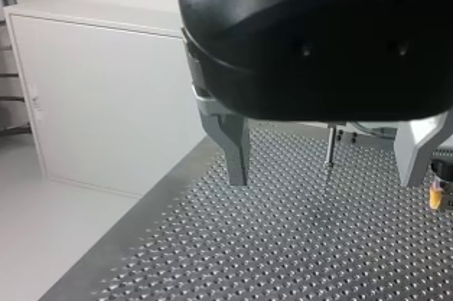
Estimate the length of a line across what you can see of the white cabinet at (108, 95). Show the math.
True size ≈ 76.8 cm
Edges: (89, 2), (130, 196)
Size in pixels = √((130 − 89)² + (196 − 2)²) = 198 px
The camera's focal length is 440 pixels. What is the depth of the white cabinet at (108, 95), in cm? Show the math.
Depth = focal length × true size ÷ size in pixels = 440 × 76.8 ÷ 198 = 170.7 cm
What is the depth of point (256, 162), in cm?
78.9
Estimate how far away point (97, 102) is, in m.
1.639
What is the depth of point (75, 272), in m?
0.519
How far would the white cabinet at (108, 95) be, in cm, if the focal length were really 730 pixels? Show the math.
Depth = focal length × true size ÷ size in pixels = 730 × 76.8 ÷ 198 = 283.2 cm
